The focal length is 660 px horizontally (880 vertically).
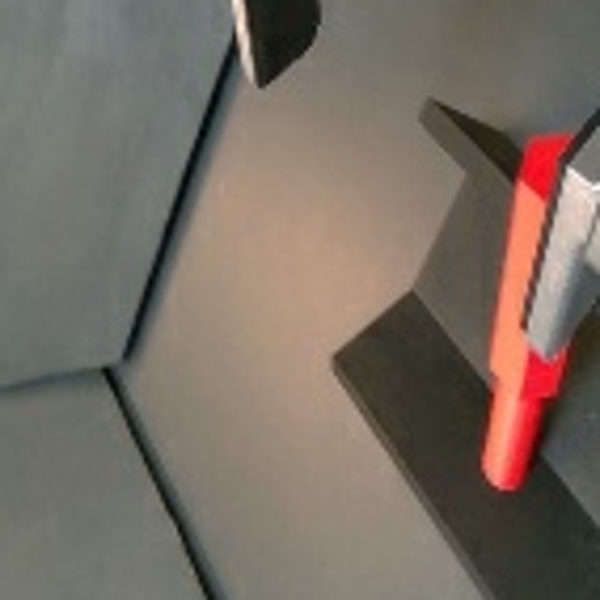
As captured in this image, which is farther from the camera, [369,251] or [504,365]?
[369,251]

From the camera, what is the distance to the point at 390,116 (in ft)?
0.906

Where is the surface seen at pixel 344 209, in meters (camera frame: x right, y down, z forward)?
(0.020, -0.030, 0.295)

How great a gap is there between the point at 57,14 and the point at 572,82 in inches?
10.04

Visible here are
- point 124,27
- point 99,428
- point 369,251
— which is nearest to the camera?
point 369,251

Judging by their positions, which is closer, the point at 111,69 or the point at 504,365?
the point at 504,365

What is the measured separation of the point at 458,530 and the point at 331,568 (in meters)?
0.100

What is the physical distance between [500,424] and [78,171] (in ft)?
0.865

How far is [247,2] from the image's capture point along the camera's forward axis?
15.2cm

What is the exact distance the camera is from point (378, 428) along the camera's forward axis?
0.235 m

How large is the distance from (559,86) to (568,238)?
14.2 centimetres

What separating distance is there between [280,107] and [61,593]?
0.743ft

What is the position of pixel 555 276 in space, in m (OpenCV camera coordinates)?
(0.043, -0.003, 0.106)

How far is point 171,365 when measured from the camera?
1.260ft

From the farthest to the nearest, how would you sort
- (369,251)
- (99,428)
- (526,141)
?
(99,428) → (369,251) → (526,141)

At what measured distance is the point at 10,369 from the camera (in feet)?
1.389

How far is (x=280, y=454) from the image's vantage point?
32.1 cm

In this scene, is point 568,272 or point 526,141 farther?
point 526,141

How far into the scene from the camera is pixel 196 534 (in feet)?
1.205

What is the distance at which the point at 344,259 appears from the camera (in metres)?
0.294

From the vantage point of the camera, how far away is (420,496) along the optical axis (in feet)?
0.726

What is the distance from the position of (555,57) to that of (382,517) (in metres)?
0.155

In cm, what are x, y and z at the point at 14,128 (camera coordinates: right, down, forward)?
(-15.2, -6.9, 36.9)
